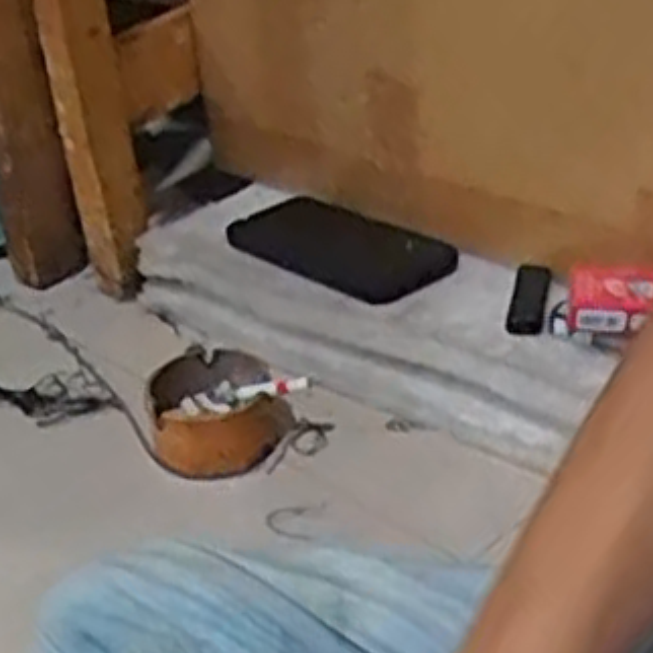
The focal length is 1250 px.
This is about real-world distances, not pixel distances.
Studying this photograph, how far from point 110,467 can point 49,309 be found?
21.2 centimetres

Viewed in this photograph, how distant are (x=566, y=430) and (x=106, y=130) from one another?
0.42 meters

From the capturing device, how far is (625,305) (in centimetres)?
72.1

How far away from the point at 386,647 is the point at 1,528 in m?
0.36

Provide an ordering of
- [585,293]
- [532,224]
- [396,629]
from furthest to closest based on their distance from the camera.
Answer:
[532,224], [585,293], [396,629]

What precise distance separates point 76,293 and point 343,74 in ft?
0.94

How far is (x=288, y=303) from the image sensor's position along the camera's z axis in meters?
0.86

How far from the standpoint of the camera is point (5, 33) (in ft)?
3.00

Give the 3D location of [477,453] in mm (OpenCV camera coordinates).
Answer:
(93, 79, 781)

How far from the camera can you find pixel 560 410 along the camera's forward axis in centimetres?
73.7

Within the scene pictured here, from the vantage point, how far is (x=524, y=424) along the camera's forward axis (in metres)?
0.75

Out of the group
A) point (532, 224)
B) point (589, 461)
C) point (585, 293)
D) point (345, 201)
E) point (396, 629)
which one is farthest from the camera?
point (345, 201)

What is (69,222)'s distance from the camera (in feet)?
3.31

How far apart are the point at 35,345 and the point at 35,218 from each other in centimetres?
11.6

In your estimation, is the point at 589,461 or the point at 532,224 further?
the point at 532,224

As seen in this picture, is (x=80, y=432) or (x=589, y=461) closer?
(x=589, y=461)

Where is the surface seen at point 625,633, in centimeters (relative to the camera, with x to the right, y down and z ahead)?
(9.9, 10.2, 42.0)

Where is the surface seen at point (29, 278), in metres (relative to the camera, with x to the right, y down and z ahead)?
(-0.243, -0.039, 1.016)

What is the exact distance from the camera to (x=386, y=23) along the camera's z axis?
33.48 inches

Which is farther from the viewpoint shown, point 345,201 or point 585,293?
point 345,201

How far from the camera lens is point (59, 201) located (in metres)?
1.00

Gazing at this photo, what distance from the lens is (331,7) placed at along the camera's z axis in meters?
0.87

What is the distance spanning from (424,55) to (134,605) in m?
0.45
